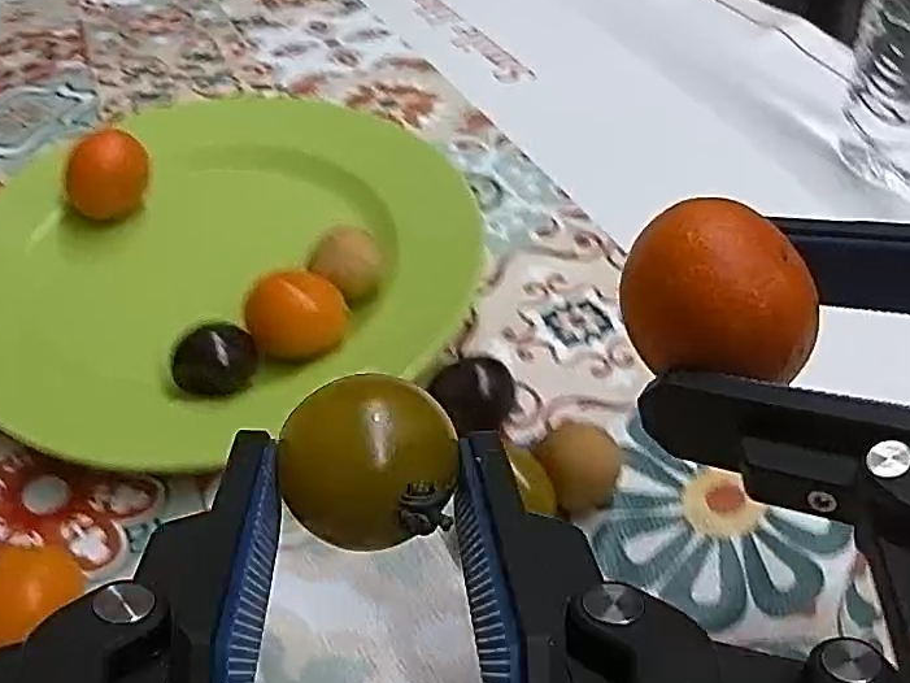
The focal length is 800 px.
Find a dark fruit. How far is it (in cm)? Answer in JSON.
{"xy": [474, 390], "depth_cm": 24.8}
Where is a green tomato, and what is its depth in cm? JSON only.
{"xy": [366, 461], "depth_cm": 11.1}
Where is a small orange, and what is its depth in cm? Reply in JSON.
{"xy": [22, 594], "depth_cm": 18.8}
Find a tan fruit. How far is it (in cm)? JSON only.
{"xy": [580, 464], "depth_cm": 22.2}
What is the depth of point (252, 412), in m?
0.250
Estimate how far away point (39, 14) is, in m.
0.583
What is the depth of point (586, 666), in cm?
7.4
